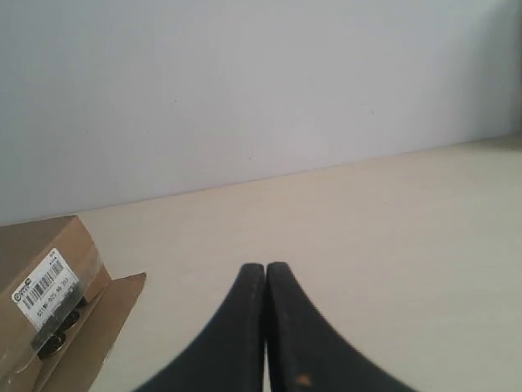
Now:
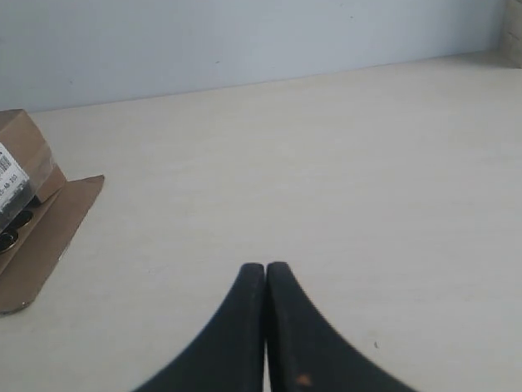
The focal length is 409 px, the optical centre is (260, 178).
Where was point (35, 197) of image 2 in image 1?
[83, 298]
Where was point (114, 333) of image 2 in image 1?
out of view
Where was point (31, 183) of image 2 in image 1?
[80, 285]
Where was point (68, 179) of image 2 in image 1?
[112, 277]
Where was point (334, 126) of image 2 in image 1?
[365, 215]
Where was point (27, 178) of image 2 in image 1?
[76, 280]
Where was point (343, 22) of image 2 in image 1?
[366, 116]
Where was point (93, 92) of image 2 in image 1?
[136, 191]
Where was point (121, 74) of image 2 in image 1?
[162, 174]
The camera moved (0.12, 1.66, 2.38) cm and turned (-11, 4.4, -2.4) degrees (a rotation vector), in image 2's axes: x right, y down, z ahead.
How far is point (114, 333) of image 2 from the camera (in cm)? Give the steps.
Match in image 1: out of view, so can't triangulate
Depth ≈ 34.2 cm
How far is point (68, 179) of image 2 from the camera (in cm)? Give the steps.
Match in image 1: (112, 277)
Lens distortion: small
With the camera's turn undone = (112, 277) rotated by (11, -4.4, 2.4) degrees = (77, 191)
Shift in y = 191 - 179 = 12 px
Pixels from centre = 191 - 178 = 13 px
Depth = (focal length × move down - pixels from centre × move ahead) / shift = (409 × 1.66 - 13 × 2.38) / 12 = (678.94 - 30.94) / 12 = 648 / 12 = 54.0 cm
